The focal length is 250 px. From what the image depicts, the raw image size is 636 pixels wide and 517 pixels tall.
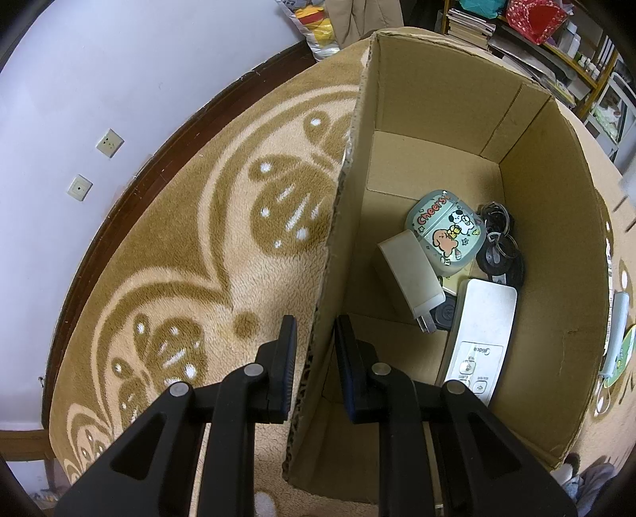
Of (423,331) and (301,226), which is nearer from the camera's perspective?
(423,331)

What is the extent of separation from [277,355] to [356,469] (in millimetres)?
143

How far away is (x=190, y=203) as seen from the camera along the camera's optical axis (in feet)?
0.773

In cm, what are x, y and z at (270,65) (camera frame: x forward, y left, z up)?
(85.1, 20.5, 89.4)

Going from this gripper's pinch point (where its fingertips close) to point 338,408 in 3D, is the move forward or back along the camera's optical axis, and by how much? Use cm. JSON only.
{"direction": "forward", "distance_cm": 2.5}

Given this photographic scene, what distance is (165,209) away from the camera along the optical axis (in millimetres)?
241

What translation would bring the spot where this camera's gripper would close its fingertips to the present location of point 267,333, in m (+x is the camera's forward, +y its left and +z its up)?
(0.054, 0.037, -0.022)

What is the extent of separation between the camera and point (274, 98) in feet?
0.862

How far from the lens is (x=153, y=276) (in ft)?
0.720

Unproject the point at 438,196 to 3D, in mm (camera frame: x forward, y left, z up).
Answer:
(151, -85, 44)

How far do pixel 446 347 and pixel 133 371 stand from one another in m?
0.305

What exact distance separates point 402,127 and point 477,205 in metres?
0.096

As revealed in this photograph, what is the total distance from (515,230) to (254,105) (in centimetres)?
32.3

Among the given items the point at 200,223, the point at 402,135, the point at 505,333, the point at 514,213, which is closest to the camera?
the point at 505,333

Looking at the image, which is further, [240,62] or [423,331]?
[240,62]

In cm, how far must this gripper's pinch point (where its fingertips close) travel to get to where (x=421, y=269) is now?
6.8

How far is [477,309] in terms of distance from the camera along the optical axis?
0.460 ft

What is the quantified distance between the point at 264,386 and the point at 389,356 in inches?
4.55

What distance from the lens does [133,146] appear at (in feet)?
2.197

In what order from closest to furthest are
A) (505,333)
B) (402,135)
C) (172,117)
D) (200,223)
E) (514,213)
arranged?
(505,333)
(514,213)
(402,135)
(200,223)
(172,117)

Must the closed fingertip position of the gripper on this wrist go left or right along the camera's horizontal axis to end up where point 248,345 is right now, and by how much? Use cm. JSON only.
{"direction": "left", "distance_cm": 5.4}

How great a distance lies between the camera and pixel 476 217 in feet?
0.463

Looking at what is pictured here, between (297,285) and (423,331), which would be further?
(297,285)

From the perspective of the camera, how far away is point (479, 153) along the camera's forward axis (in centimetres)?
18.1

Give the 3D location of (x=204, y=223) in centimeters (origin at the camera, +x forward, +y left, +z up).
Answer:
(22.5, 11.0, 3.7)

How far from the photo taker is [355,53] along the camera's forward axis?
0.279 meters

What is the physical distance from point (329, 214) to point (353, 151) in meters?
0.119
